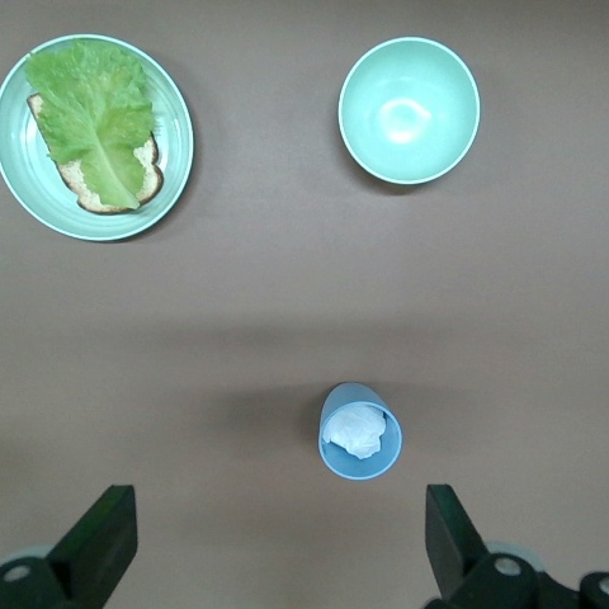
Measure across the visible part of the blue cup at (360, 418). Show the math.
True size ≈ 9.8 cm
Edges: (360, 385), (360, 480)
Size in the image = 480 − 385 = 95 px
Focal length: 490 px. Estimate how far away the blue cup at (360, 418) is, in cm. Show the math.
Depth = focal length × true size / size in the image = 490 × 9.8 / 95 = 50.5 cm
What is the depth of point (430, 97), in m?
0.507
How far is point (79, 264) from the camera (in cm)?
54.0
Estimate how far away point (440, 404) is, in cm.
57.2
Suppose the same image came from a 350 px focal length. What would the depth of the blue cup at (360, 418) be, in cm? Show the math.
Depth = focal length × true size / size in the image = 350 × 9.8 / 95 = 36.1 cm
